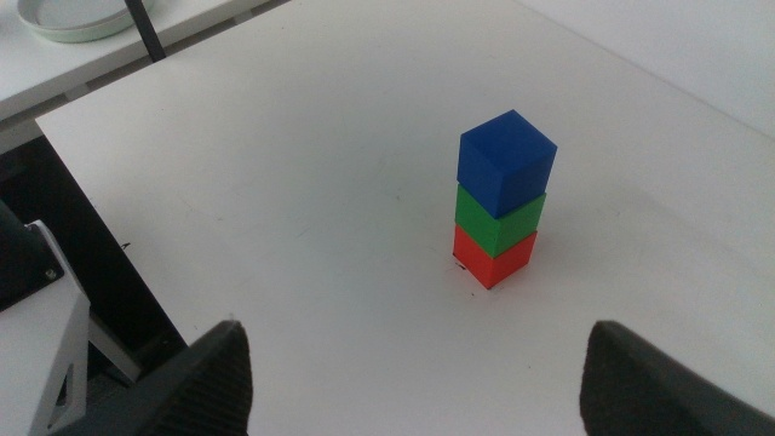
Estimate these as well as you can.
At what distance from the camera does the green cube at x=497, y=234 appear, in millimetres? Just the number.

424

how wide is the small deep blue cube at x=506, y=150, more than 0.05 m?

Yes.

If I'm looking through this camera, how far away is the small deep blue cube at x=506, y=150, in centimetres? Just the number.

38.4

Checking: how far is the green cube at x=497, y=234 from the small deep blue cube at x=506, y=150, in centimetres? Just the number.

7.2

